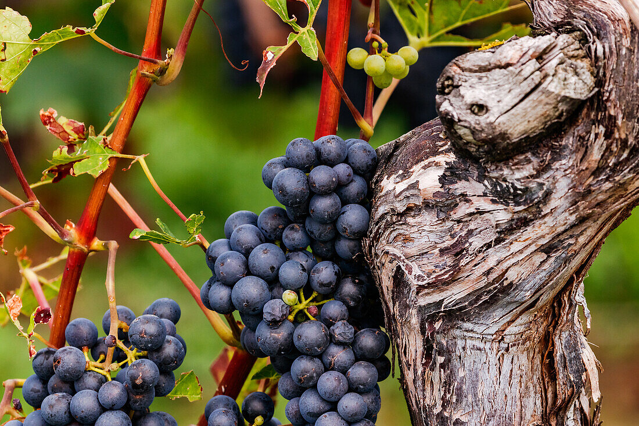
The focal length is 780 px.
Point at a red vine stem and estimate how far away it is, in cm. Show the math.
Pixel: (181, 274)
Edges: (110, 185), (237, 344)
Size in the image = √((237 - 110)² + (344 - 185)²) = 203 px
Real size ≈ 9.8 cm
Distance = focal length × real size / size in the image = 780 × 9.8 / 203 = 37.7 cm
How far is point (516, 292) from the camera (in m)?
0.30
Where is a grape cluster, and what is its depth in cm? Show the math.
Pixel: (305, 288)
Edges: (302, 424), (307, 140)
Size in the image = √((307 - 302)² + (424 - 140)²) = 284 px
Real size ≈ 12.0 cm
Distance = focal length × real size / size in the image = 780 × 12.0 / 284 = 33.0 cm
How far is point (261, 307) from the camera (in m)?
0.33
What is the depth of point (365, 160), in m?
0.34
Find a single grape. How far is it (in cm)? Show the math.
Pixel: (291, 186)
Edges: (286, 168), (295, 204)
Size in the image = √((295 - 286)² + (204 - 168)²) = 37 px
Real size ≈ 1.6 cm
Distance = focal length × real size / size in the image = 780 × 1.6 / 37 = 33.7 cm
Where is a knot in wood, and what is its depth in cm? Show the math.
Pixel: (513, 93)
Edges: (444, 123), (588, 59)
Size in the image = √((588 - 444)² + (123 - 59)²) = 158 px
Real size ≈ 5.6 cm
Distance = focal length × real size / size in the image = 780 × 5.6 / 158 = 27.6 cm
